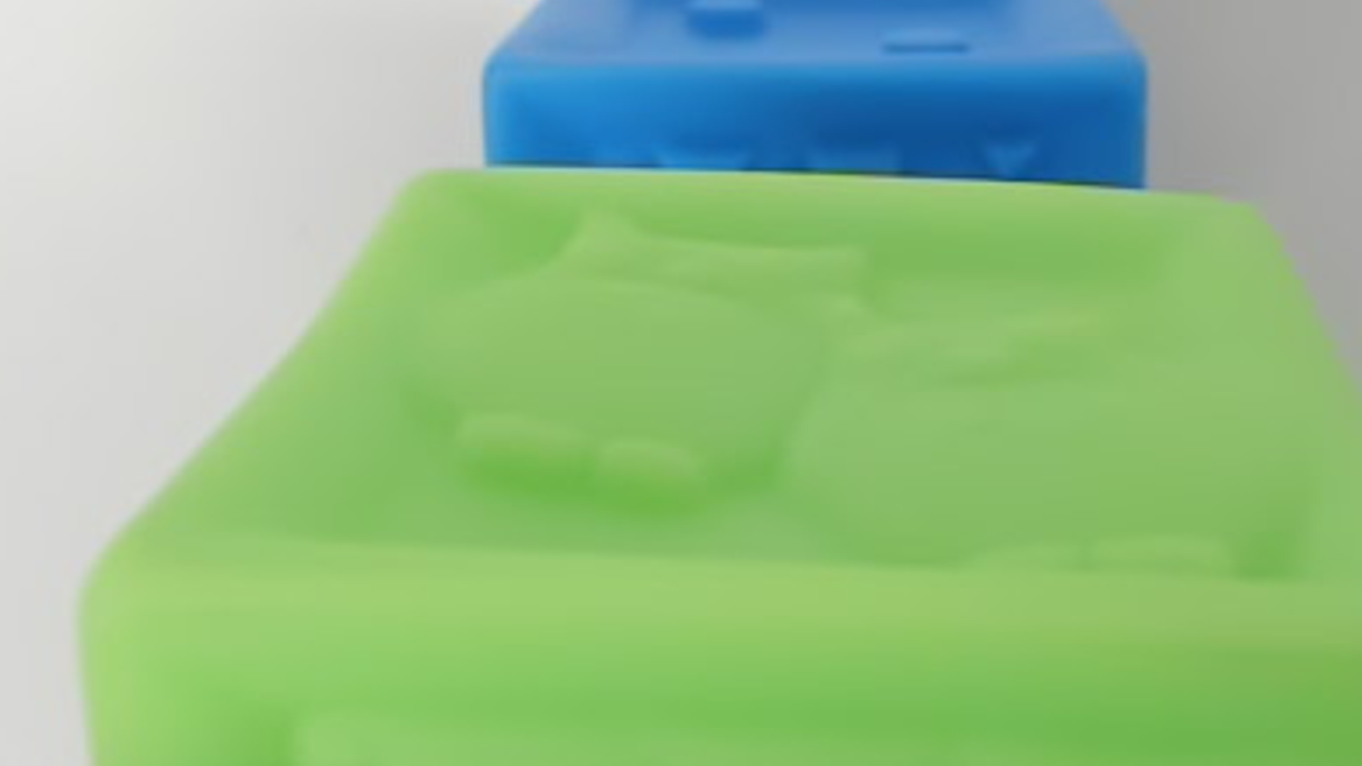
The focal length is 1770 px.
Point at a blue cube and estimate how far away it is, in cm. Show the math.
Position in the image: (723, 64)
Edges: (500, 50), (1144, 72)
Apparent span = sqrt((1144 - 500)^2 + (72 - 50)^2) = 644 px
Real span ≈ 5.3 cm
Distance from the camera = focal length * real span / apparent span = 1770 * 5.3 / 644 = 14.6 cm
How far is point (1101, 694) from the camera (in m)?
0.069
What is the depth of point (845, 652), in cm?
6.9
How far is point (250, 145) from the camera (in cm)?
19.8
